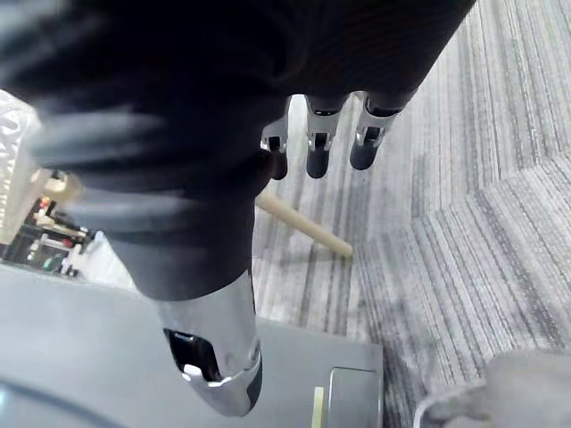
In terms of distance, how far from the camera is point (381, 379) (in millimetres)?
335

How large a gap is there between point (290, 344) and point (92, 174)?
0.816 feet

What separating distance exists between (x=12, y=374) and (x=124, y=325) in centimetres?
5.4

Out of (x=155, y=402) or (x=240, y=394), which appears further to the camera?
(x=155, y=402)

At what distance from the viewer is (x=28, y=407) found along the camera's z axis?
0.436 feet

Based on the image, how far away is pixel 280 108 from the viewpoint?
0.057 metres

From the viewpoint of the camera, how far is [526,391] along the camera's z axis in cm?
24.3

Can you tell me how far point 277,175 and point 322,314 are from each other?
374mm

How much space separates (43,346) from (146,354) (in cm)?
5.5

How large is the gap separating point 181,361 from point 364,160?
0.150 meters

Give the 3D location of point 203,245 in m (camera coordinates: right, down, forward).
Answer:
(-0.014, 0.004, 0.053)

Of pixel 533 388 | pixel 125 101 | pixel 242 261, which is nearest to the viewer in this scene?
pixel 125 101

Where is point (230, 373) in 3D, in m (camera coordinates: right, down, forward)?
(-0.012, 0.039, 0.070)

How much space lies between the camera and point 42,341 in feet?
0.468

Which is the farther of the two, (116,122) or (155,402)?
(155,402)

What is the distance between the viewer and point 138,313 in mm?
179

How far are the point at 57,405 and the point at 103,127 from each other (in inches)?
6.90

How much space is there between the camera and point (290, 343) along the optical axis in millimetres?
258

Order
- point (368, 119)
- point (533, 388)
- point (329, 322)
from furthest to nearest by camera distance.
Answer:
point (329, 322)
point (533, 388)
point (368, 119)

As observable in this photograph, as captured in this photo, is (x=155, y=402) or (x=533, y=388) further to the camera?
(x=533, y=388)

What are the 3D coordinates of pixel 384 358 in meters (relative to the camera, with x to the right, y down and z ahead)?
(0.143, 0.180, 0.359)

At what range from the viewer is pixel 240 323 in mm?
67

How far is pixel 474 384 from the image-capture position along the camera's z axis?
0.282 metres
